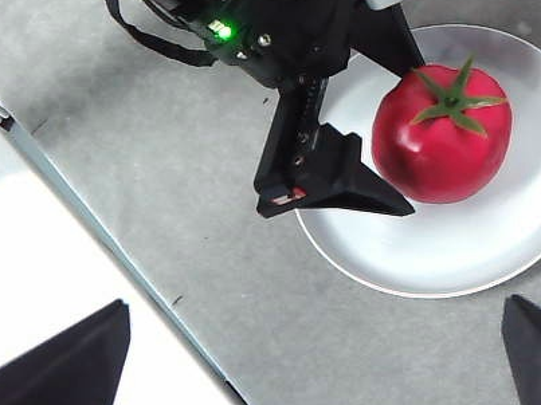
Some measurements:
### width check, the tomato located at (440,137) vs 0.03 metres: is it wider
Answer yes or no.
Yes

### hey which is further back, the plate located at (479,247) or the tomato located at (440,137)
The plate

